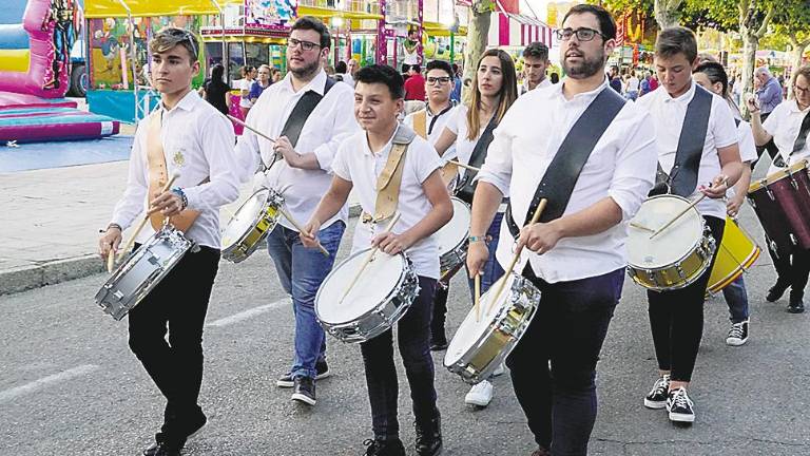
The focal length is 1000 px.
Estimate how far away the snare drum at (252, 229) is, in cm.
466.4
